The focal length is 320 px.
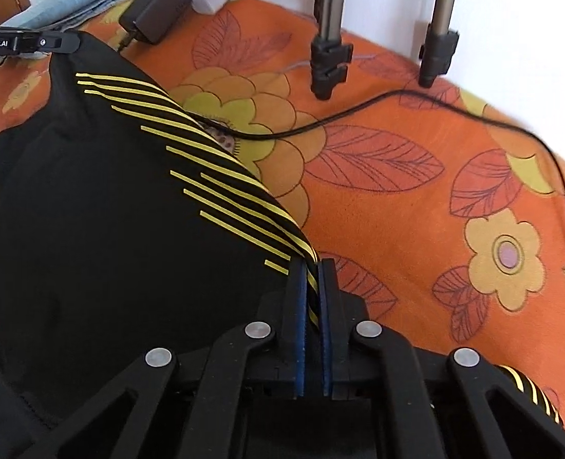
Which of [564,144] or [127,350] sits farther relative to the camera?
[564,144]

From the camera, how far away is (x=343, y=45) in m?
0.169

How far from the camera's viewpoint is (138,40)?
10.12 inches

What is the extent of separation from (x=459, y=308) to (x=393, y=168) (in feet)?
0.318

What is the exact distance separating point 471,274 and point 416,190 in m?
0.063

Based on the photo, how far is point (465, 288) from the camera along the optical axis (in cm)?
16.0

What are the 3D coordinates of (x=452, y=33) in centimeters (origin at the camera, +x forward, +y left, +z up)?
(16.9, -12.0, 13.6)

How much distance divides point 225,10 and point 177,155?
0.209m

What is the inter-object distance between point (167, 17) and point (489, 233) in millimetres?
340

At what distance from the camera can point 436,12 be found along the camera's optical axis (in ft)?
0.518

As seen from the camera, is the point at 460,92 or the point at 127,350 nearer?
the point at 127,350

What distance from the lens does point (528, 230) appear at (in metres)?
0.168

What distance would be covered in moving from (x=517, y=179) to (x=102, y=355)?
297mm

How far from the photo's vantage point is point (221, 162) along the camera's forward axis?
178mm

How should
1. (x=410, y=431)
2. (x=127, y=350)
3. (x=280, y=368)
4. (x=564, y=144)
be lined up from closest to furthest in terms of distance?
(x=410, y=431), (x=280, y=368), (x=127, y=350), (x=564, y=144)

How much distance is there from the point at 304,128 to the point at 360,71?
3.14 inches

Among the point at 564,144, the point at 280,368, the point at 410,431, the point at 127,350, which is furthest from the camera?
the point at 564,144

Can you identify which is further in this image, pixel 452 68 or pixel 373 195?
pixel 452 68

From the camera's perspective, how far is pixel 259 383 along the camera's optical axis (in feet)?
0.229

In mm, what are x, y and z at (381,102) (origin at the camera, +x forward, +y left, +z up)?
(213, -73, 93)

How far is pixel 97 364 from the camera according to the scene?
6.07 inches

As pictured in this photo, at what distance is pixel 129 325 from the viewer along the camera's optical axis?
155mm

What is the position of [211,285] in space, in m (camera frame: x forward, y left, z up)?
(0.163, 0.037, -0.030)
